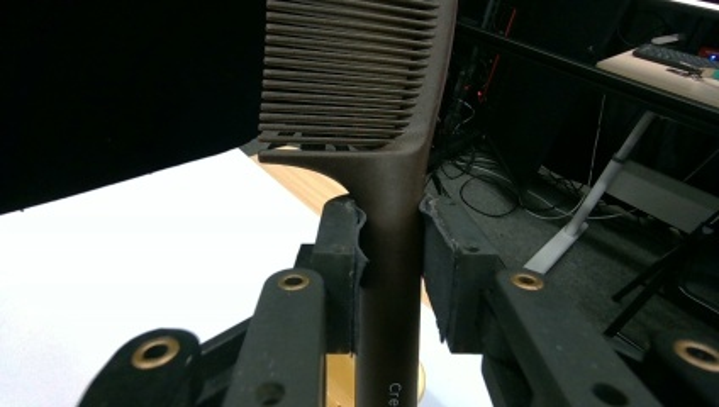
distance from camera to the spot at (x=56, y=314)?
It's 29.4 centimetres away.
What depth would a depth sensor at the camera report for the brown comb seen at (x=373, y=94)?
The depth is 9.0 centimetres.
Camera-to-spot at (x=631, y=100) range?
Approximately 75.0 centimetres.
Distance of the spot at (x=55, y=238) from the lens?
That's 35.2 centimetres.
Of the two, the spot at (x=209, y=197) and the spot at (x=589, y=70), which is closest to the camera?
The spot at (x=209, y=197) is in front.
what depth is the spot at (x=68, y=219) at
Roughly 37.2 centimetres.
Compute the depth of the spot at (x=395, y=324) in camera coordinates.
About 9.2 centimetres from the camera.
